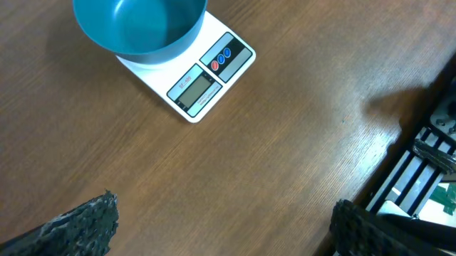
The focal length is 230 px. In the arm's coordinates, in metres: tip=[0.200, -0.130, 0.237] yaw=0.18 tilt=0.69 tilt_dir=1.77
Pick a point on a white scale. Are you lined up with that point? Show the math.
White scale: at (192, 79)
Where the gripper would land if lowered vertically: (229, 190)
Gap right in the picture ≈ -0.057 m
Gap up in the picture ≈ 0.164 m
Picture right, in the arm's axes = (cos(yaw), sin(yaw)) = (cos(0.18), sin(0.18)) = (0.984, 0.179)
Picture up, in the arm's axes = (-sin(yaw), cos(yaw)) = (-0.179, 0.984)
Move = gap right · picture right + gap up · picture up = -0.057 · (0.984, 0.179) + 0.164 · (-0.179, 0.984) = (-0.085, 0.151) m
New position = tip + move = (0.200, -0.130) + (-0.085, 0.151) = (0.115, 0.021) m
Distance to move = √((-0.085)² + 0.151²) = 0.173 m
Lined up (within 0.02 m)? 0.173 ≥ 0.02, so no
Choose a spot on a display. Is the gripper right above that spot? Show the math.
Display: at (190, 95)
Where the gripper would land if lowered vertically: (229, 190)
Gap right in the picture ≈ -0.059 m
Gap up in the picture ≈ 0.139 m
Picture right, in the arm's axes = (cos(yaw), sin(yaw)) = (cos(0.18), sin(0.18)) = (0.984, 0.179)
Picture up, in the arm's axes = (-sin(yaw), cos(yaw)) = (-0.179, 0.984)
Move = gap right · picture right + gap up · picture up = -0.059 · (0.984, 0.179) + 0.139 · (-0.179, 0.984) = (-0.083, 0.126) m
New position = tip + move = (0.200, -0.130) + (-0.083, 0.126) = (0.117, -0.004) m
Distance to move = √((-0.083)² + 0.126²) = 0.151 m
Lined up (within 0.02 m)? 0.151 ≥ 0.02, so no
